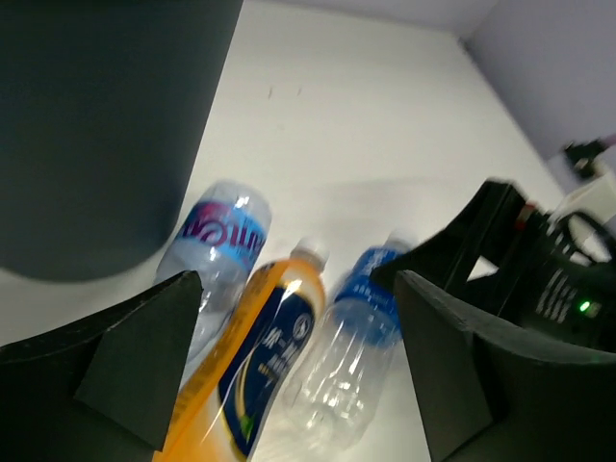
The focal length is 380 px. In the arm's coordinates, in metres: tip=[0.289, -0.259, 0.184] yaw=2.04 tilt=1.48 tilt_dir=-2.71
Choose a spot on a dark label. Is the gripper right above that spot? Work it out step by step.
Dark label: at (260, 357)
Where the gripper would land: (235, 356)
Gap right in the image ≈ 0.016 m
Gap up in the image ≈ 0.000 m
Image right, in the arm's axes = (cos(yaw), sin(yaw)) = (cos(2.04), sin(2.04)) = (-0.452, 0.892)
Image up, in the arm's axes = (-sin(yaw), cos(yaw)) = (-0.892, -0.452)
Move = gap right × image right + gap up × image up = 0.016 × (-0.452, 0.892) + 0.000 × (-0.892, -0.452) = (-0.007, 0.014) m
Target = tip + move = (0.289, -0.259) + (-0.007, 0.014) = (0.282, -0.245) m
Length of the move = √((-0.007)² + 0.014²) = 0.016 m
Lined up (within 0.02 m)? 0.016 < 0.02, so yes
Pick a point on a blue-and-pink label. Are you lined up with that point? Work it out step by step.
Blue-and-pink label: at (222, 231)
Where the gripper would land: (235, 356)
Gap right in the image ≈ -0.021 m
Gap up in the image ≈ 0.081 m
Image right, in the arm's axes = (cos(yaw), sin(yaw)) = (cos(2.04), sin(2.04)) = (-0.452, 0.892)
Image up, in the arm's axes = (-sin(yaw), cos(yaw)) = (-0.892, -0.452)
Move = gap right × image right + gap up × image up = -0.021 × (-0.452, 0.892) + 0.081 × (-0.892, -0.452) = (-0.063, -0.055) m
Target = tip + move = (0.289, -0.259) + (-0.063, -0.055) = (0.226, -0.314) m
Length of the move = √((-0.063)² + (-0.055)²) = 0.084 m
Lined up (within 0.02 m)? 0.084 ≥ 0.02, so no
